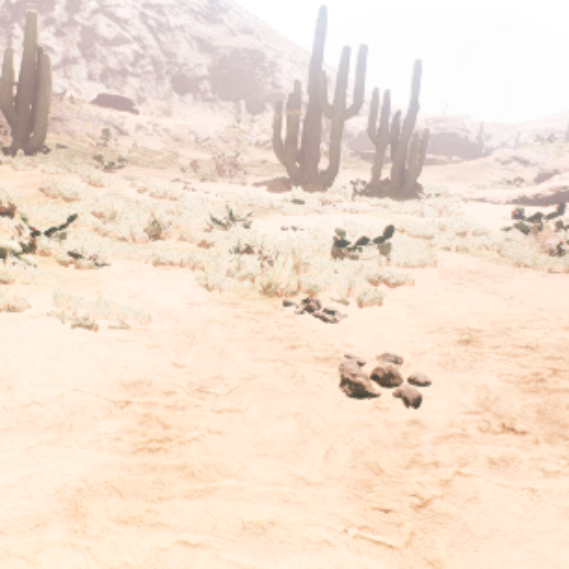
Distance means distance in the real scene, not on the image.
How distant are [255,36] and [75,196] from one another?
176ft

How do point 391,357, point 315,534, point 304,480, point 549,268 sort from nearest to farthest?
point 315,534 < point 304,480 < point 391,357 < point 549,268

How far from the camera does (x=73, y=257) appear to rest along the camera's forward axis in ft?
20.1

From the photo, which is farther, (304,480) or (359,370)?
(359,370)

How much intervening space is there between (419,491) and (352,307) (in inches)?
122

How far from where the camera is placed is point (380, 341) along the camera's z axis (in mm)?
4785

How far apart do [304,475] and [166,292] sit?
3090mm

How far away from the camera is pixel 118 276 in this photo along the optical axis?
5847mm

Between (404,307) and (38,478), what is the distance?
13.9 ft

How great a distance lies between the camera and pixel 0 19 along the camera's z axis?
4467 centimetres

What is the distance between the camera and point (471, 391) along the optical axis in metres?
3.92

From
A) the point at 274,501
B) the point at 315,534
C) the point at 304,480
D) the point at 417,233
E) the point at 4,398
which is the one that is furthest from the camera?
the point at 417,233

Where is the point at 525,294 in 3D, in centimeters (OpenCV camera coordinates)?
(267, 11, 709)

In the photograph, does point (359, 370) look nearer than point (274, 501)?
No

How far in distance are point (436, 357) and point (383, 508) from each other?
213 centimetres

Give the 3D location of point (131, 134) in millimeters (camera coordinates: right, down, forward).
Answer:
(-7805, -7546, 29174)

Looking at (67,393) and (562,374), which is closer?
(67,393)

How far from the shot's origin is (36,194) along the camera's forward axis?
1023 cm

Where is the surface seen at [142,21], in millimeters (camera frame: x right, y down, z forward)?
(-12320, -22550, 49636)

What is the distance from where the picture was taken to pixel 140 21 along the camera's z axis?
49495 millimetres

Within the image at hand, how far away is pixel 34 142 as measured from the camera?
55.1 ft

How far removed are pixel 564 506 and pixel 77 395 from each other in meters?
2.39

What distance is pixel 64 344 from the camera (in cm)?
382
